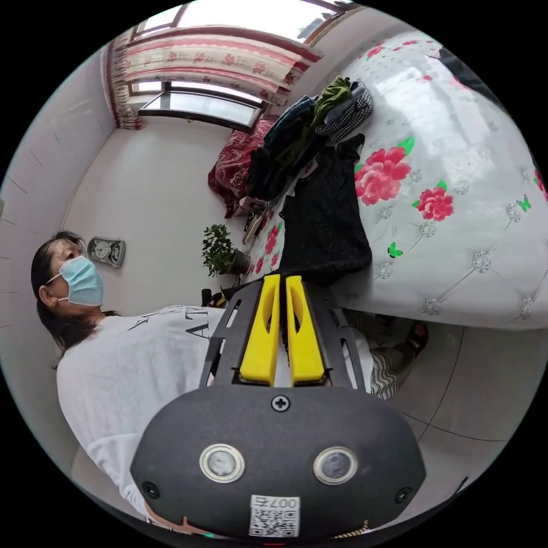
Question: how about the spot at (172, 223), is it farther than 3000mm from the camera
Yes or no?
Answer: No

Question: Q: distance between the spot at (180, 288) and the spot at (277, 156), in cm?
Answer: About 141.9cm

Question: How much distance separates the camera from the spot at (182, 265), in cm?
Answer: About 145.4cm

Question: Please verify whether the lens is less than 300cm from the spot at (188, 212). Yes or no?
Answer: Yes

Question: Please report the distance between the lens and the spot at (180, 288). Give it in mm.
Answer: About 1450mm

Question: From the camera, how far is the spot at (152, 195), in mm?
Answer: About 1295mm

